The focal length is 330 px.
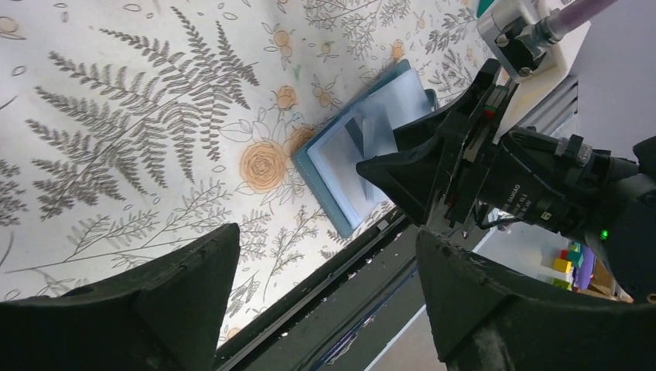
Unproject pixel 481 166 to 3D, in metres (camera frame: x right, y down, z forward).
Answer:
(0.091, -0.014, 0.198)

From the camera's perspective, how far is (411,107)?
0.34m

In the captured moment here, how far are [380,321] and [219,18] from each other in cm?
33.6

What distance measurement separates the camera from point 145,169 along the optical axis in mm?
210

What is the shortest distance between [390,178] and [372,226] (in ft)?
0.33

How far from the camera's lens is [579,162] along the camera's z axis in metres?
0.20

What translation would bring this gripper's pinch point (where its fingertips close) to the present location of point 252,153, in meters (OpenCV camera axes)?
(-0.057, -0.046, 0.105)

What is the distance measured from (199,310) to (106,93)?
15.6 cm

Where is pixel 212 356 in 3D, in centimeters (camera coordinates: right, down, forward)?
(-4.2, 6.0, 11.8)

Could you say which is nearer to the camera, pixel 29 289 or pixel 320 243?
pixel 29 289

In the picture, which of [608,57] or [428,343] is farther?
[608,57]

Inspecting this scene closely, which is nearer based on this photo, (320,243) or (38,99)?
(38,99)

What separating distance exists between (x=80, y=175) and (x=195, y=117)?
0.07 metres

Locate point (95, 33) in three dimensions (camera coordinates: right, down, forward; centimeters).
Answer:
(-13.1, -8.7, 18.4)

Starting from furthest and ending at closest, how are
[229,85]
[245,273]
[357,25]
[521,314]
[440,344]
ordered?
[357,25] > [245,273] > [229,85] > [440,344] > [521,314]

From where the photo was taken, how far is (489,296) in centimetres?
7.9

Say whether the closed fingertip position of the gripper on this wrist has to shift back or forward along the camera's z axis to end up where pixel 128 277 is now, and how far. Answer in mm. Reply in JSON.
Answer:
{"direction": "back", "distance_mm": 65}

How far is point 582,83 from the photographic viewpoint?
64.7cm

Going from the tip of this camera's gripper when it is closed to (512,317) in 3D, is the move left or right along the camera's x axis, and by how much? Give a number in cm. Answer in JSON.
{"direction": "right", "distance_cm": 4.1}

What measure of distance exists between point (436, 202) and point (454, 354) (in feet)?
0.46

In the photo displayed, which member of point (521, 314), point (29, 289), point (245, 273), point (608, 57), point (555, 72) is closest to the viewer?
point (521, 314)

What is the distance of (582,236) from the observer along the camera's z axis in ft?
0.65

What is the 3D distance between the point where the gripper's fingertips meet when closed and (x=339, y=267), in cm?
19.4

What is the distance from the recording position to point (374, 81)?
1.049 feet

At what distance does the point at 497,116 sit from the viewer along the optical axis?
0.646 feet

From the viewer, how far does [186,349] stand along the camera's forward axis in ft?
0.32

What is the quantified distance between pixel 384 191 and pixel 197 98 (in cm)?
16.0
